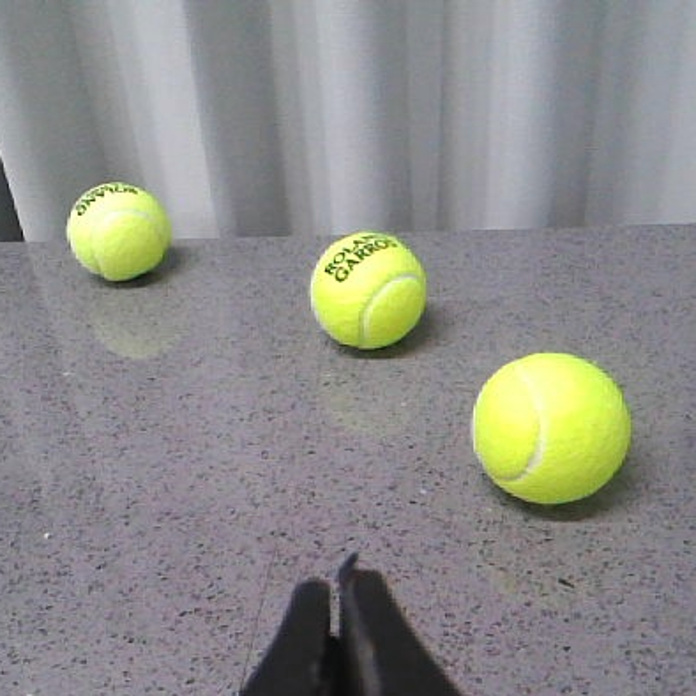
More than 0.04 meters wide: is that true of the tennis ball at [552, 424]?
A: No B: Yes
B
